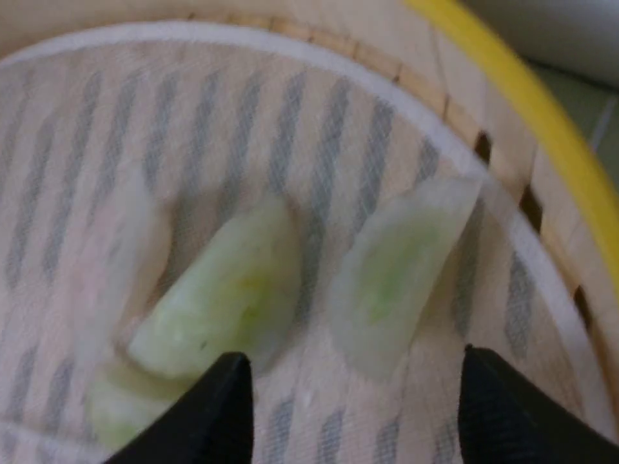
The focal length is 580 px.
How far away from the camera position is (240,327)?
14.5 centimetres

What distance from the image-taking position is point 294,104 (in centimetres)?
16.3

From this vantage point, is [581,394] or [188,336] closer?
[581,394]

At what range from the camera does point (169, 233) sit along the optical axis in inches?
6.57

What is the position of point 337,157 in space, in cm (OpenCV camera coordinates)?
(0.8, -2.0, 15.7)

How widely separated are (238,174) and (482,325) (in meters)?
0.077

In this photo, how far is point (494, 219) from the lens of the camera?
5.53 inches

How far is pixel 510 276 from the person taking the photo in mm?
137

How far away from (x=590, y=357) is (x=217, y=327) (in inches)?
3.40

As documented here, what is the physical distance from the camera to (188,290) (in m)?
0.155

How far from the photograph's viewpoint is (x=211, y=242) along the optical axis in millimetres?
159

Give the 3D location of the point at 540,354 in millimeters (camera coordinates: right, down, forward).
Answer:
(52, 28, 130)

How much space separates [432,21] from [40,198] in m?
0.126

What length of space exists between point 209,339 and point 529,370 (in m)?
0.076

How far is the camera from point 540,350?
5.14 inches

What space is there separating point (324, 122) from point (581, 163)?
0.074 metres

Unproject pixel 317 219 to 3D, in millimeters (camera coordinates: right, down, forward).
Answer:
(2, -3, 155)

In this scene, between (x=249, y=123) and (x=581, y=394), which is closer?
(x=581, y=394)

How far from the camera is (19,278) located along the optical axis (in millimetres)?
182

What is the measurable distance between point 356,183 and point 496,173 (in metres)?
0.035

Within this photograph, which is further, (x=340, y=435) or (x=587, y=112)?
(x=587, y=112)
